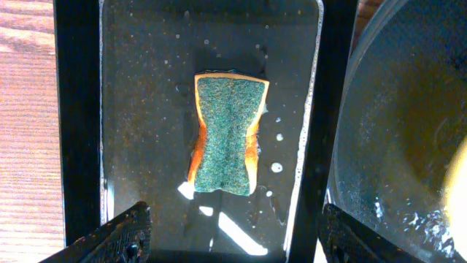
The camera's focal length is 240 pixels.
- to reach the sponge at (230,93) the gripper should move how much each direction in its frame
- left 0.1 in, up 0.9 in, forward 3.5 in
